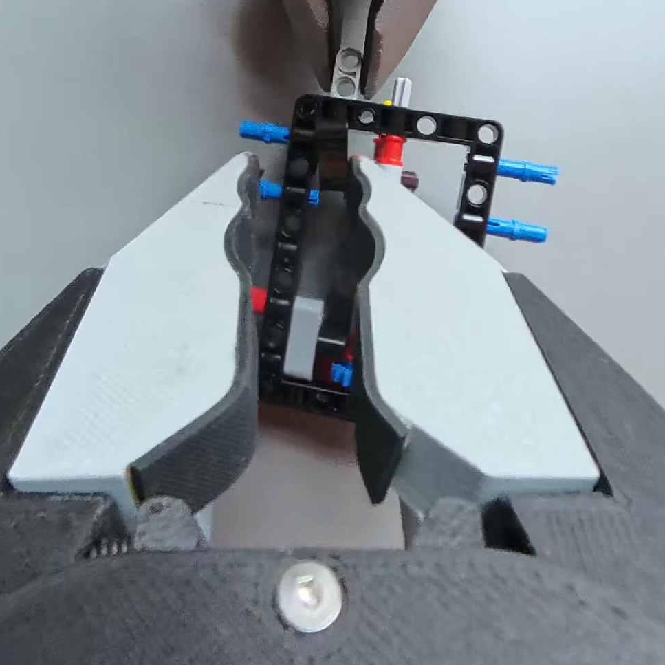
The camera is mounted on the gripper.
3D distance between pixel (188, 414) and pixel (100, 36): 6.1 inches
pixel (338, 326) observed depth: 6.2 inches
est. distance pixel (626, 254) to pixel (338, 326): 4.1 inches
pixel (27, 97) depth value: 6.5 inches
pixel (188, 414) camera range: 2.9 inches
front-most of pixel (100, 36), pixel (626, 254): Pixel (100, 36)
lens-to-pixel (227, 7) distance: 6.5 inches
